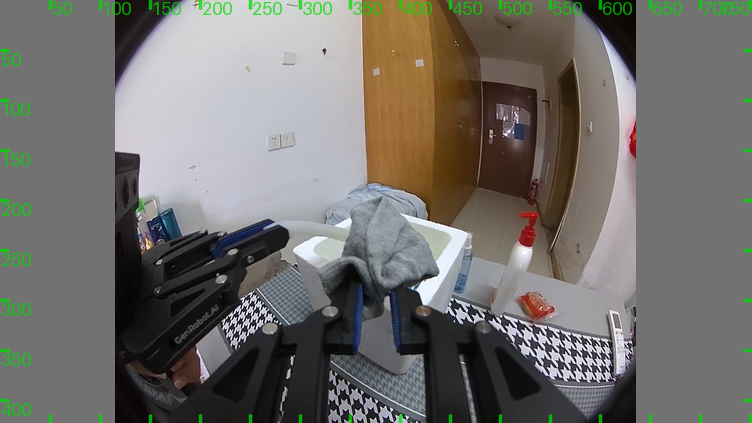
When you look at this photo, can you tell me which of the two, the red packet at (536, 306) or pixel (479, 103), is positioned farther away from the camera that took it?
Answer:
pixel (479, 103)
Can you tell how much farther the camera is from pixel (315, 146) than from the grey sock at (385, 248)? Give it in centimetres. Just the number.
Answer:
107.5
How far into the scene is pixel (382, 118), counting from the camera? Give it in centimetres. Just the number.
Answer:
137.8
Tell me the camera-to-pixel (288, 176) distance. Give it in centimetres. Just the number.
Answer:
108.9
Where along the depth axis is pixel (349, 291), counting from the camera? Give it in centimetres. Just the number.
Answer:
9.3
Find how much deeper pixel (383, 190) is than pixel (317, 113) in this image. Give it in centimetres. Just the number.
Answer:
45.6
